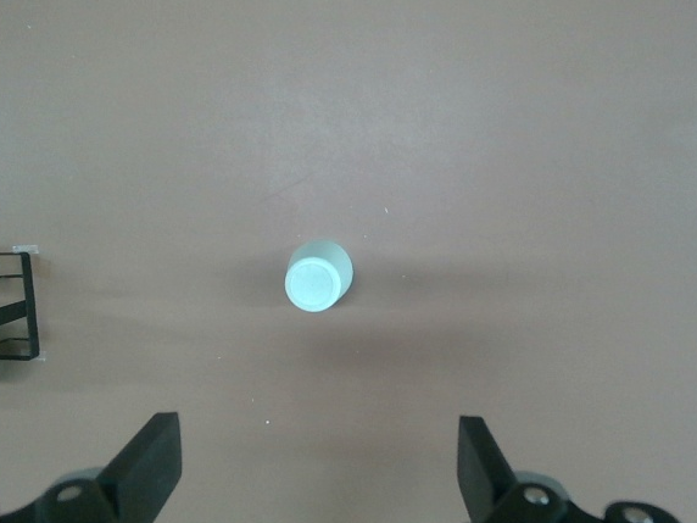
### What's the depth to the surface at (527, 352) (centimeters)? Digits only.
56.2

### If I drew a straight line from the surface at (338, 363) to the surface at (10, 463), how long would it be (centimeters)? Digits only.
44.5

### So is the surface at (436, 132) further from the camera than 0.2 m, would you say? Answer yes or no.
yes

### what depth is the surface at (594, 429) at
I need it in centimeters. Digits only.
57.4

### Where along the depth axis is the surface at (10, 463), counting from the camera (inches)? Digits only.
24.0

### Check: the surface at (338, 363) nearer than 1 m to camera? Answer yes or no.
yes

